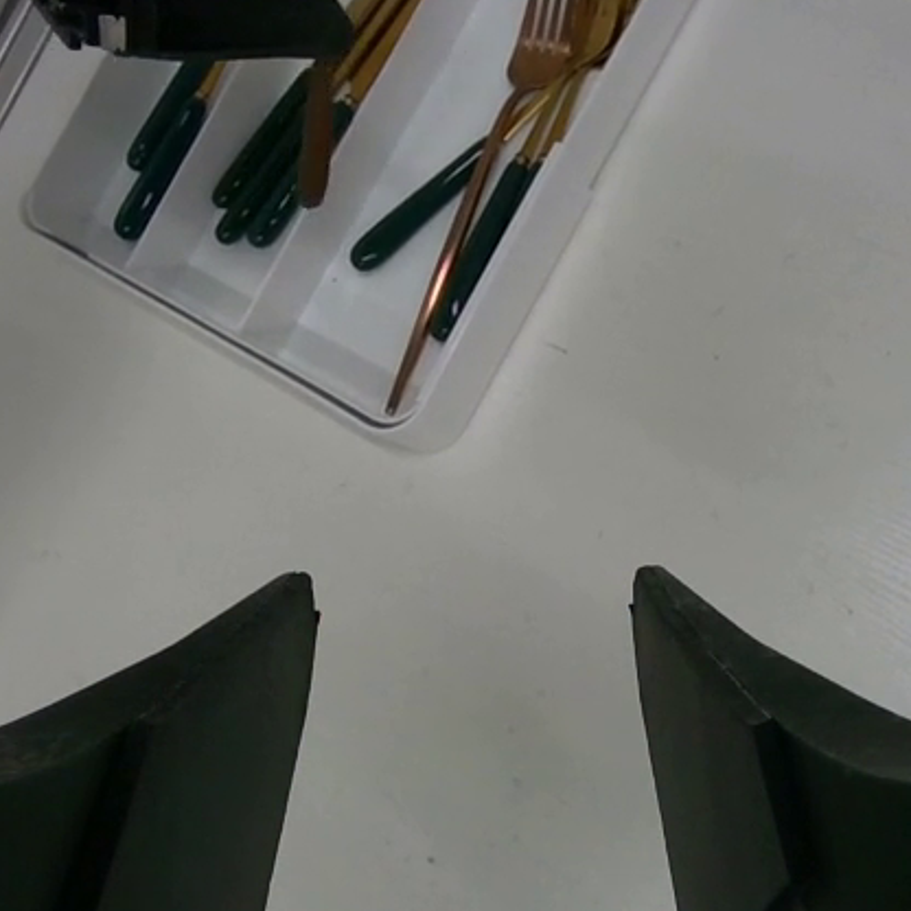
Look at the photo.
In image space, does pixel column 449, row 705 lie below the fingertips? Yes.
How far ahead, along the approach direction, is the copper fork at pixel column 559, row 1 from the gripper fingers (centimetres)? Approx. 32.6 cm.
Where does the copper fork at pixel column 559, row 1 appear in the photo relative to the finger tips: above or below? Above.
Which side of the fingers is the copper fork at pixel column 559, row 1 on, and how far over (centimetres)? Right: 3.2 cm.
